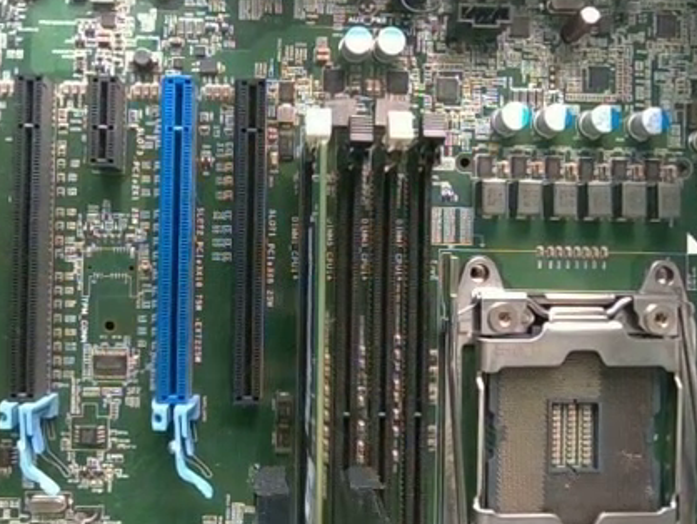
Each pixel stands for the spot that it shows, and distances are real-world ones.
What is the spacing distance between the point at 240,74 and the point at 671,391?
0.519ft

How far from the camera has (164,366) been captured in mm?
179

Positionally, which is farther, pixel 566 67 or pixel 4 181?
pixel 566 67

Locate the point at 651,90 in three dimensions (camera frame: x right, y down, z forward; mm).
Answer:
(91, -52, 206)

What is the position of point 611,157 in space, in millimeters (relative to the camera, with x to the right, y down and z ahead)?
(78, -31, 204)

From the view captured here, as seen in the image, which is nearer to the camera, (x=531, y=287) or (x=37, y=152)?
(x=37, y=152)

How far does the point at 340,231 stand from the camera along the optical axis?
0.19 metres

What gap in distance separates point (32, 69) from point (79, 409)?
100 mm

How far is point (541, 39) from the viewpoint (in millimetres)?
201

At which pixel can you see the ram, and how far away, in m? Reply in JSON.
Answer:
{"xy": [317, 336], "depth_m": 0.166}

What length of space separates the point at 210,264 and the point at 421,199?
0.06m

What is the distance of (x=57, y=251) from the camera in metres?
0.18

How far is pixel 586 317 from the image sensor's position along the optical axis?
19.8 cm

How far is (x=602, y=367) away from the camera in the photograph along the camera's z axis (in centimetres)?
20.1

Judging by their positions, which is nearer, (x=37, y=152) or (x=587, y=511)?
(x=37, y=152)

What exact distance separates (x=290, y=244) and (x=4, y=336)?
8.7cm

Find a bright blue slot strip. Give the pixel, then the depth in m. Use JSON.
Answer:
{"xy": [175, 251], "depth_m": 0.181}

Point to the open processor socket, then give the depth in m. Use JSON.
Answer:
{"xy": [579, 413], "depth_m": 0.202}

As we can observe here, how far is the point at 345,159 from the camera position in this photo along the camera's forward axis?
0.612ft

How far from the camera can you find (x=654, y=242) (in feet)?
0.68
